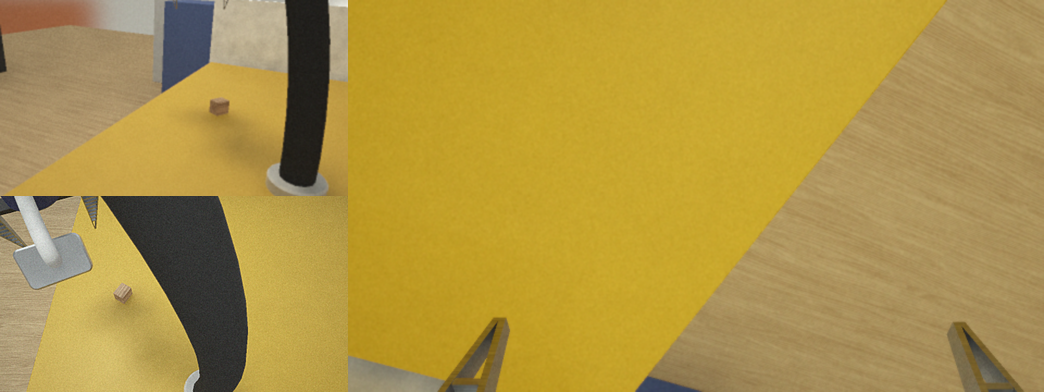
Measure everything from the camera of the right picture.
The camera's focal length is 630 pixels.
Operator: Distance of pixel (926,254) from the lens?
Robot: 142.8 centimeters.
Operator: Compute the depth of pixel (614,48) in camera coordinates.
Robot: 36.9 centimeters.
Operator: Depth of pixel (1036,71) from the viewer?
Robot: 110.1 centimeters.
